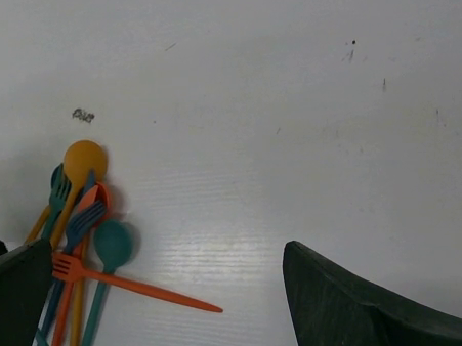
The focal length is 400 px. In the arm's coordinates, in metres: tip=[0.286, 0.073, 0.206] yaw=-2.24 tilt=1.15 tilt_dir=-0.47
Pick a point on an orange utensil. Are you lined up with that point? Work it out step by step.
Orange utensil: pixel (68, 267)
Going straight down, the gripper lands at: (271, 273)
Error right in the picture ≈ -0.182 m
Error up in the picture ≈ 0.008 m
Picture right, in the arm's axes = (cos(yaw), sin(yaw)) = (cos(-2.24), sin(-2.24)) = (-0.620, -0.784)
Picture up, in the arm's axes = (-sin(yaw), cos(yaw)) = (0.784, -0.620)
Move = error right × picture right + error up × picture up = -0.182 × (-0.620, -0.784) + 0.008 × (0.784, -0.620) = (0.119, 0.138) m
New position = tip + move = (0.286, 0.073) + (0.119, 0.138) = (0.405, 0.211) m
Length of the move = √(0.119² + 0.138²) = 0.182 m
Lined up (within 0.02 m)? 0.182 ≥ 0.02, so no
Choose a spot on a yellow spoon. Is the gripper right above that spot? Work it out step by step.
Yellow spoon: pixel (84, 157)
Going straight down, the gripper lands at: (271, 273)
Error right in the picture ≈ -0.164 m
Error up in the picture ≈ 0.110 m
Picture right, in the arm's axes = (cos(yaw), sin(yaw)) = (cos(-2.24), sin(-2.24)) = (-0.620, -0.784)
Picture up, in the arm's axes = (-sin(yaw), cos(yaw)) = (0.784, -0.620)
Move = error right × picture right + error up × picture up = -0.164 × (-0.620, -0.784) + 0.110 × (0.784, -0.620) = (0.188, 0.060) m
New position = tip + move = (0.286, 0.073) + (0.188, 0.060) = (0.474, 0.133) m
Length of the move = √(0.188² + 0.060²) = 0.197 m
Lined up (within 0.02 m)? 0.197 ≥ 0.02, so no
